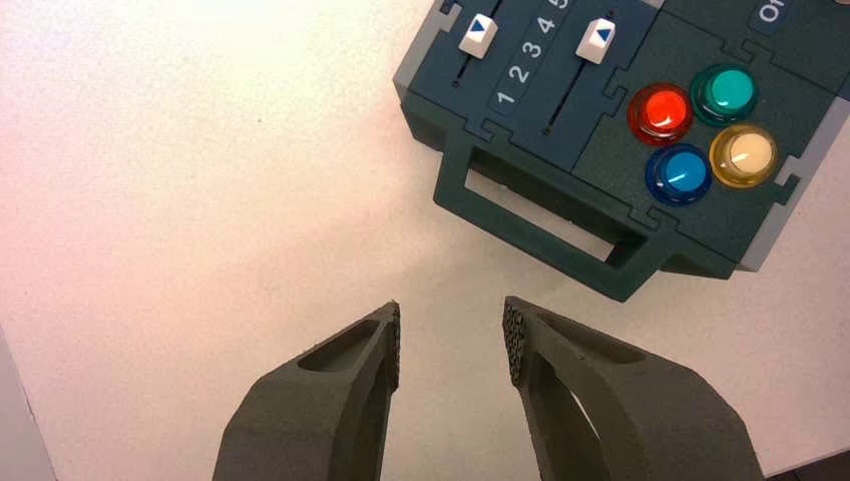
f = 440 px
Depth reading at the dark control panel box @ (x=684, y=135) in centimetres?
22.7
